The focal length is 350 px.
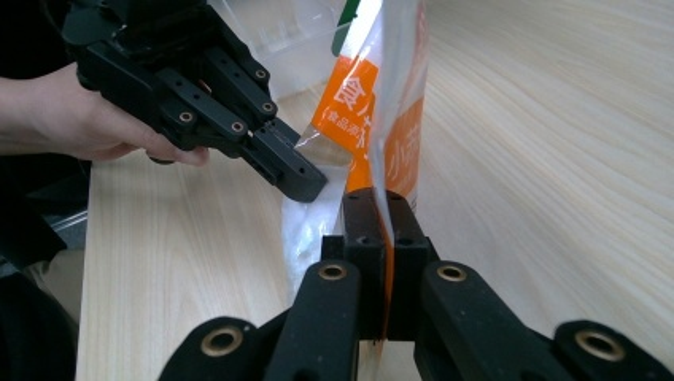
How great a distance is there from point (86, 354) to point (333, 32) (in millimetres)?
297

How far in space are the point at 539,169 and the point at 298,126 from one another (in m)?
0.19

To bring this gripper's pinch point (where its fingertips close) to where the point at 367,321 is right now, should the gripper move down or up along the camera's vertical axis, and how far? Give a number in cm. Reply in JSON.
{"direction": "down", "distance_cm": 2.2}

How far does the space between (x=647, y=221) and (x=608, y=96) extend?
11.8 centimetres

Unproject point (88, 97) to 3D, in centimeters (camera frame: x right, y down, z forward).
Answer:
(-13.3, -5.0, 18.3)

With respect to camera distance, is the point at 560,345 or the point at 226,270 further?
the point at 226,270

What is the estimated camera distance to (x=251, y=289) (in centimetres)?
21.7

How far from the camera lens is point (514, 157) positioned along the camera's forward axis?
24.5cm

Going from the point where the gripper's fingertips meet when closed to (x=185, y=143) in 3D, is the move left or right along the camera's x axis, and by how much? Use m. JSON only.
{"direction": "left", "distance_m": 0.081}

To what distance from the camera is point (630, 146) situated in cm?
23.2

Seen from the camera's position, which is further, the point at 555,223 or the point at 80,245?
the point at 80,245

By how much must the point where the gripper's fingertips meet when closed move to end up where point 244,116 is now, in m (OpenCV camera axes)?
(-0.058, -0.046, 0.072)

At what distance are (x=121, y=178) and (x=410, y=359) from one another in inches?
11.21

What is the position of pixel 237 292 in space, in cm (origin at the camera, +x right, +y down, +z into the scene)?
(-6.2, 6.5, 21.7)

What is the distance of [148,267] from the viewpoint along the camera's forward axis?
0.24m

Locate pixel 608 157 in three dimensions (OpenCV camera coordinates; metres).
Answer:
(0.182, -0.022, 0.230)

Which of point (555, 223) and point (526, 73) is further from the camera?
point (526, 73)

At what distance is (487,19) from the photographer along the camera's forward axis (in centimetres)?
36.8

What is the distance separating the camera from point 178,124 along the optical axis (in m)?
0.15

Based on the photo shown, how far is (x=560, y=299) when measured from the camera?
0.18 metres

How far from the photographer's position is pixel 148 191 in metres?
0.29

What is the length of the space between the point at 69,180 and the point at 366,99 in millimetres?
1343

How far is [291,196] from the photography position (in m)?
0.17

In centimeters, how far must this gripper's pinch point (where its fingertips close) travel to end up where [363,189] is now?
0.7

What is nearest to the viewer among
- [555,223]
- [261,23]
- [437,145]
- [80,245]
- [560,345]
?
[560,345]

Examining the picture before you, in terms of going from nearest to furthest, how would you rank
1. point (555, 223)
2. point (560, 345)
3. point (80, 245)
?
point (560, 345)
point (555, 223)
point (80, 245)

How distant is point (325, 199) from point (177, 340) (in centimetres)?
13.0
